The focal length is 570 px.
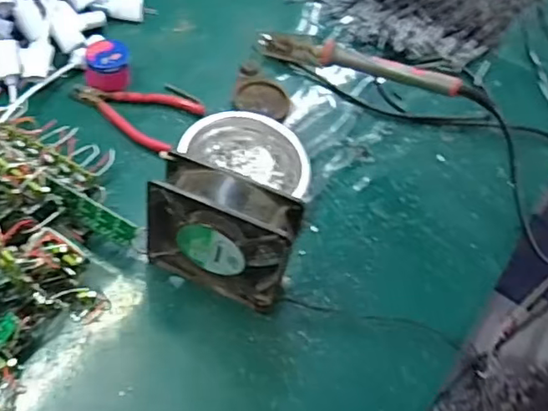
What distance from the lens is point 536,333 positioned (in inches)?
54.50

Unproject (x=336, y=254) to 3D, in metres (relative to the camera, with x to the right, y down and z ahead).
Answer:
(0.056, 0.044, 0.572)

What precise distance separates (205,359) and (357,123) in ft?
1.097

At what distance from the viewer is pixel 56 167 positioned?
1.757 feet

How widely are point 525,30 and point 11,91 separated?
0.708m

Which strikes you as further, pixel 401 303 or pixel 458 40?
pixel 458 40

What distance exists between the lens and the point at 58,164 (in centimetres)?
53.8

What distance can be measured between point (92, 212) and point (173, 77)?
265mm

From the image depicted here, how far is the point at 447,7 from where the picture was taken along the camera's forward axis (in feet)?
2.640

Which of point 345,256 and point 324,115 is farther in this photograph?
point 324,115

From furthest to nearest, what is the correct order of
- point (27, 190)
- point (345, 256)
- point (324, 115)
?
point (324, 115) > point (345, 256) > point (27, 190)

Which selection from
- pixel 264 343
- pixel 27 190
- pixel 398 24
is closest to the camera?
pixel 27 190

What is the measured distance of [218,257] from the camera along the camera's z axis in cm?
47.7

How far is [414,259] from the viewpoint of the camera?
0.584m

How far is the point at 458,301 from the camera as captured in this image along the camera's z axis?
0.562 metres

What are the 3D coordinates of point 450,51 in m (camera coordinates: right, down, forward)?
(0.219, -0.198, 0.751)

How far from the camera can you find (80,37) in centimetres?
64.5

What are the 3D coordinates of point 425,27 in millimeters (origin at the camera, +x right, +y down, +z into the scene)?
(194, -234, 764)

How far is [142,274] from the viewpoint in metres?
0.524

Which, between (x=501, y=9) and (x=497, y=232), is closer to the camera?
(x=497, y=232)

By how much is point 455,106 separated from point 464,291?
0.245 meters

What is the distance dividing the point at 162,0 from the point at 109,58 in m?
0.187

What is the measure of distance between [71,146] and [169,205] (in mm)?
169
